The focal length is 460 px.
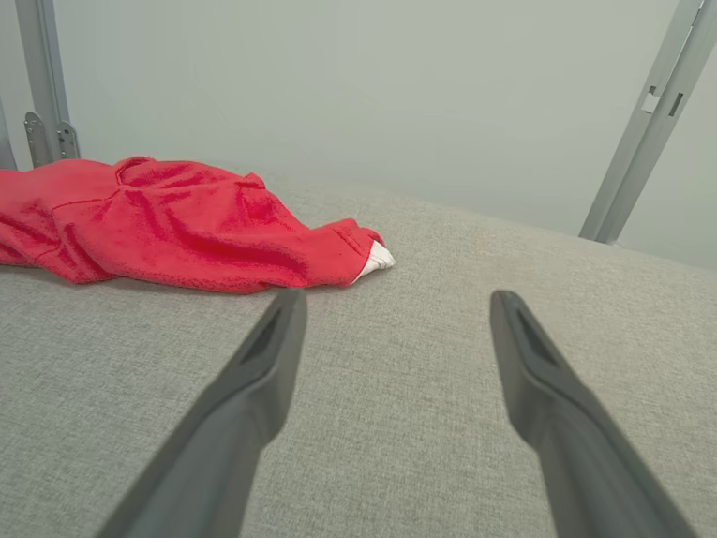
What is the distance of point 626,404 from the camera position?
0.835 feet

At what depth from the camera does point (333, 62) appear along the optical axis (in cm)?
73.2

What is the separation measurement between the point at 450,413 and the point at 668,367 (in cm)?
16.4

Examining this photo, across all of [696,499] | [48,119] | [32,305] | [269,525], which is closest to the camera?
[269,525]

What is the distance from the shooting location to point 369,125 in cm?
77.1

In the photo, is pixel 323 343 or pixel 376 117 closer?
pixel 323 343

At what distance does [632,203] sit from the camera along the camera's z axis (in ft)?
2.463

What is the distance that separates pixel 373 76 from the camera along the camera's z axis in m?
0.730

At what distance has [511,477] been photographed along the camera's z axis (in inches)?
8.33

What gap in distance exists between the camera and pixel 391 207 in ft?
1.496

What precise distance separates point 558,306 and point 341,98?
1.826 ft

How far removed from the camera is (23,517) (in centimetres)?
17.9

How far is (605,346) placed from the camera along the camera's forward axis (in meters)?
0.298

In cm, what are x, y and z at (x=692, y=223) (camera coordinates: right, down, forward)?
(57.3, -7.9, 74.3)

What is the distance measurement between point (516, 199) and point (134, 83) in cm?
69.8

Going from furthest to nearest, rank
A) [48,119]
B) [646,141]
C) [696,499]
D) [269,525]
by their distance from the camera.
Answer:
[48,119] > [646,141] > [696,499] > [269,525]

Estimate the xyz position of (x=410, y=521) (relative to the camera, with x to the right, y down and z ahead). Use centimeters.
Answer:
(2.3, 10.9, 19.2)

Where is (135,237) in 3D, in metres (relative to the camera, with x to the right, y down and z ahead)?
(-0.143, -0.021, 0.302)

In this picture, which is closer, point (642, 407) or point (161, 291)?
point (642, 407)

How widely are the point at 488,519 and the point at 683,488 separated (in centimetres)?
10.8

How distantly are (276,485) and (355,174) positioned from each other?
67.3 cm

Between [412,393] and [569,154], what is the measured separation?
0.631 m

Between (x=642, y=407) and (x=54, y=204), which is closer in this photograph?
(x=642, y=407)
